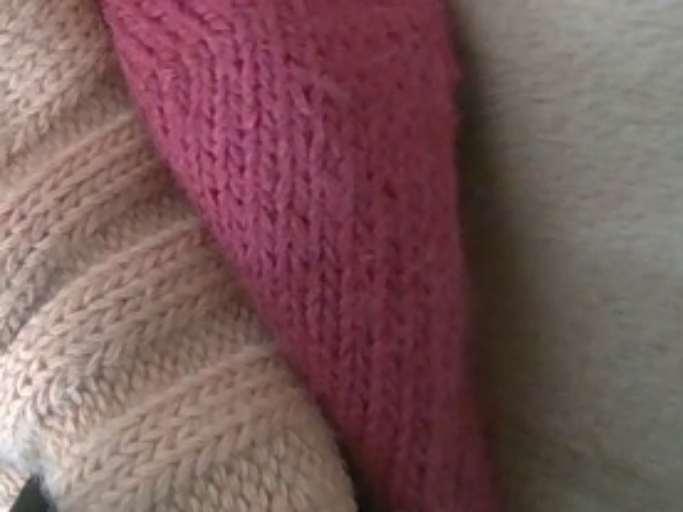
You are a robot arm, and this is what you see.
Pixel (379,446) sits 0.07 m from the camera.
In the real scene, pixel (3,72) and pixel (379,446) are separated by 0.04 m, point to point.
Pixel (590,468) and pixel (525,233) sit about 0.02 m from each other.
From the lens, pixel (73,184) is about 0.07 m away.
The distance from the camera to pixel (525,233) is 0.07 m.
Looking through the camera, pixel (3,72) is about 0.07 m away.
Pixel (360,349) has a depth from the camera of 0.07 m.
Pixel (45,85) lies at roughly 0.07 m from the camera.
